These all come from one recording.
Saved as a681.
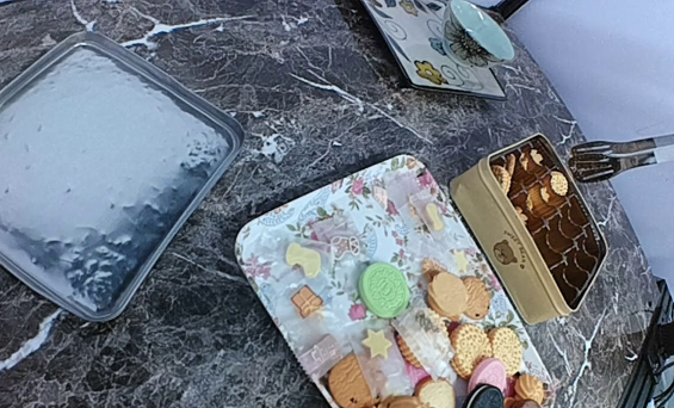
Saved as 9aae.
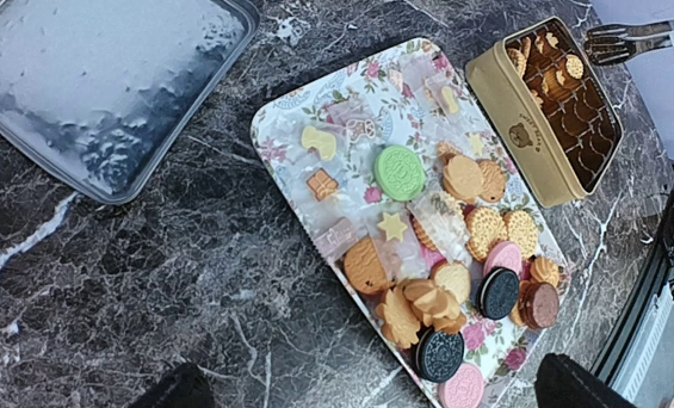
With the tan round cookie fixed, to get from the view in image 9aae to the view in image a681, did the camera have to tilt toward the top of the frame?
yes
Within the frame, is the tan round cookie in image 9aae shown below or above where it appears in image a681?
above
